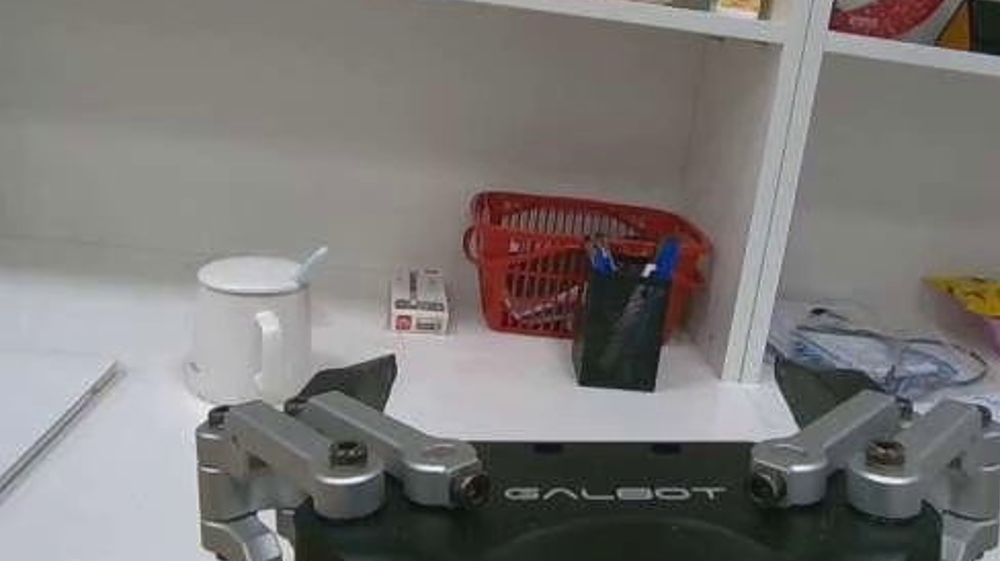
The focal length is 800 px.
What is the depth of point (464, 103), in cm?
93.7
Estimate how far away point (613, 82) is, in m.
0.951
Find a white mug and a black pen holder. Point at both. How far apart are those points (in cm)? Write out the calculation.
White mug: at (251, 355), depth: about 59.8 cm
Black pen holder: at (623, 314), depth: about 71.7 cm
Difference across the image: about 29.0 cm
Depth difference = 71.7 - 59.8 = 11.9 cm
Distance = sqrt(difference across the image^2 + depth difference^2) = sqrt(29.0^2 + 11.9^2) = 31.3 cm
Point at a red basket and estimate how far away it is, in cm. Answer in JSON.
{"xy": [523, 242], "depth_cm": 78.7}
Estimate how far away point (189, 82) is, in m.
0.901
